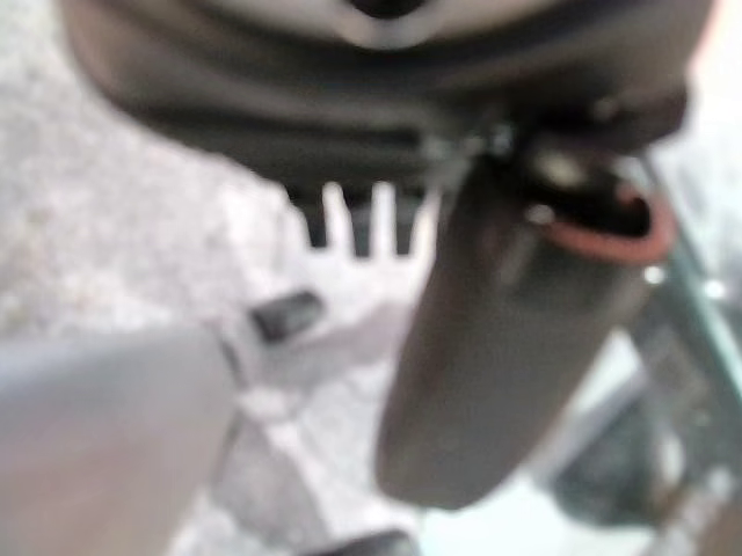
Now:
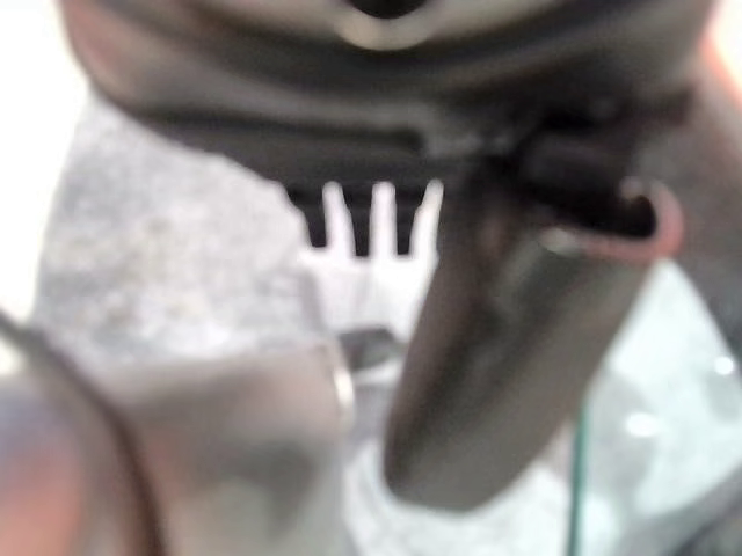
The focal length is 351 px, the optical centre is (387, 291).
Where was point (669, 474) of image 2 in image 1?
hidden
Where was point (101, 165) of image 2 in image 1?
out of view
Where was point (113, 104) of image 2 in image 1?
on the gripper
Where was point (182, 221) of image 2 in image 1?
[65, 209]
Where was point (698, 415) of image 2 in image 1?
hidden
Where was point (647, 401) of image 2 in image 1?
hidden
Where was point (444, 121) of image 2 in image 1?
on the gripper
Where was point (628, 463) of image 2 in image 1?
hidden
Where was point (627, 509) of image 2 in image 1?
hidden
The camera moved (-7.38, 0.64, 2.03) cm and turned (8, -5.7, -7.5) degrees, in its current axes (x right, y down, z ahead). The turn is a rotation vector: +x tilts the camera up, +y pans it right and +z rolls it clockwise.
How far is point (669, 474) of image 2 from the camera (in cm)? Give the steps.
Match in image 1: hidden, so can't triangulate
Depth ≈ 54.0 cm
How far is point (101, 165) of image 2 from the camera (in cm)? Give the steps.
Match in image 1: out of view, so can't triangulate
Depth ≈ 49.5 cm
